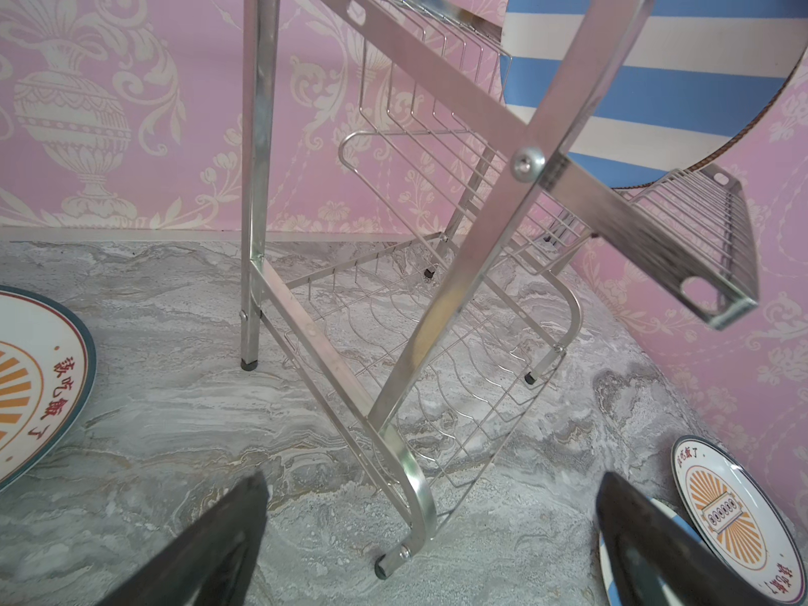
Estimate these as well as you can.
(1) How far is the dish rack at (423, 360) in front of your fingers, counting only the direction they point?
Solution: ~0.074 metres
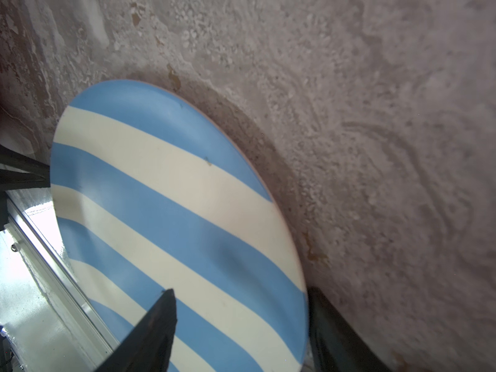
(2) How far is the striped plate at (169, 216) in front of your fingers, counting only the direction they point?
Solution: ~0.036 metres
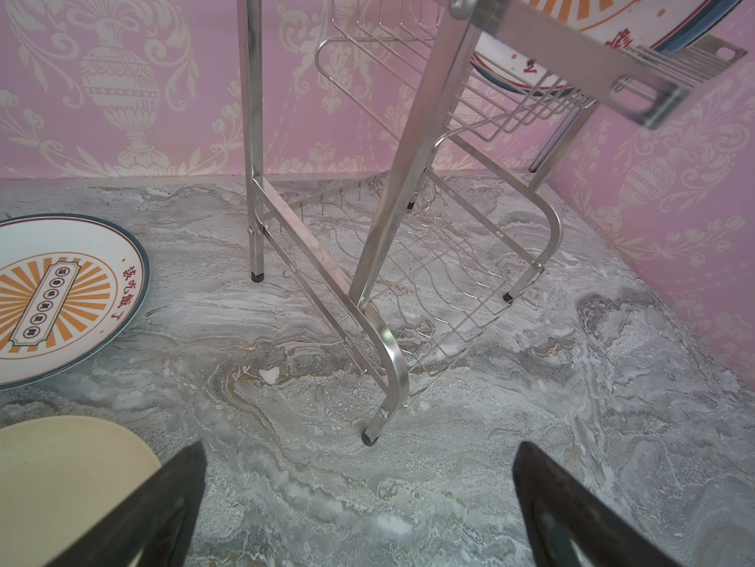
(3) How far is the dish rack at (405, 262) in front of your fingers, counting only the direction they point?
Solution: ~0.396 metres
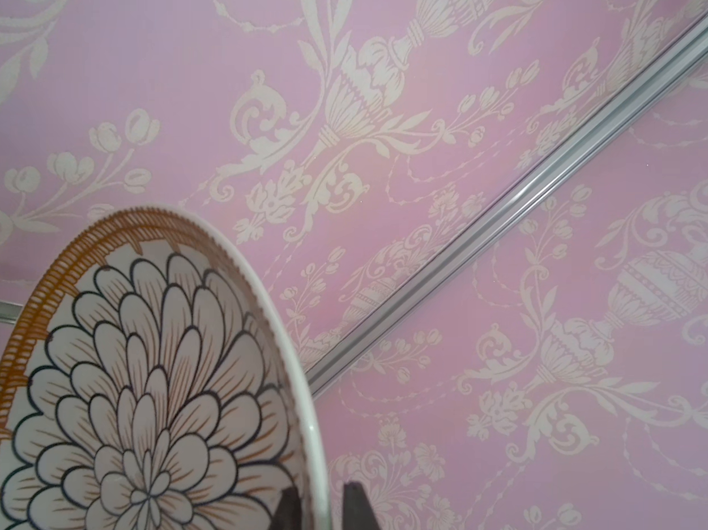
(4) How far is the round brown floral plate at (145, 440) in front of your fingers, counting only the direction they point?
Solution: ~0.054 metres
